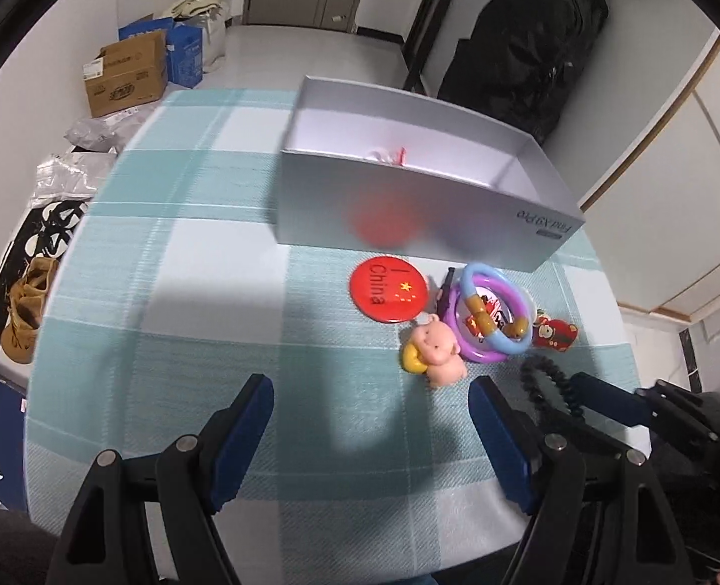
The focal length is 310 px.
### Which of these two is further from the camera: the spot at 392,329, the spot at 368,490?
spot at 392,329

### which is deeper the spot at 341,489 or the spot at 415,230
spot at 415,230

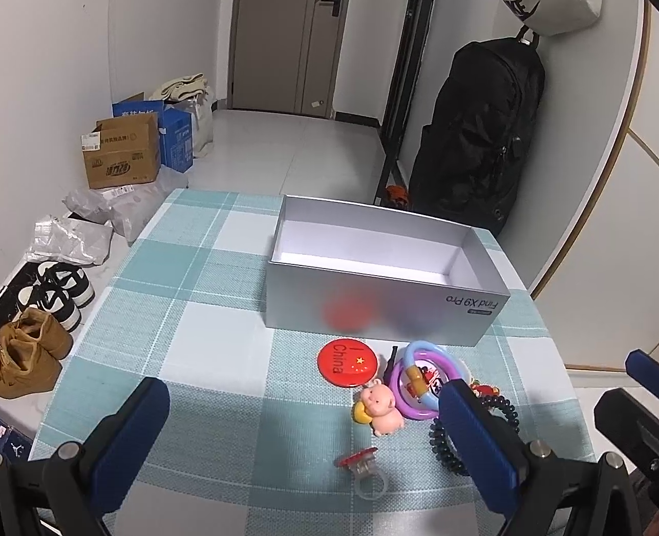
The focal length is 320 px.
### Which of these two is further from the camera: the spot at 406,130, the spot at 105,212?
spot at 406,130

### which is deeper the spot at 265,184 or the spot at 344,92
spot at 344,92

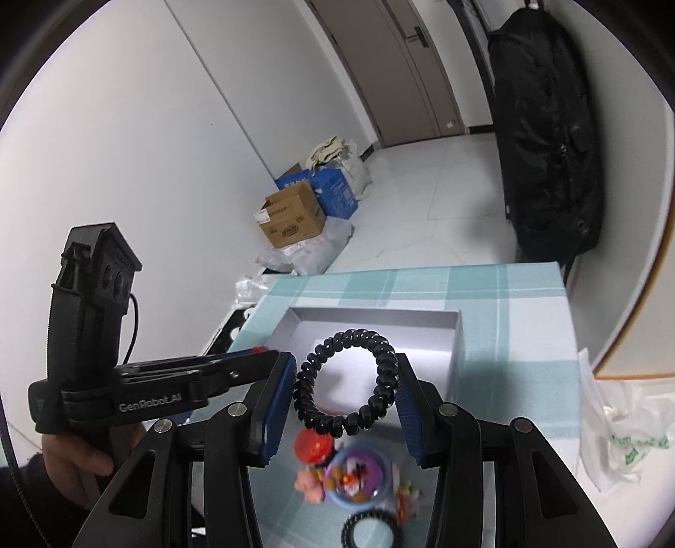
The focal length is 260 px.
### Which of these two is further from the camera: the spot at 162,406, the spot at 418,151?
spot at 418,151

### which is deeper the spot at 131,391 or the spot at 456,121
spot at 456,121

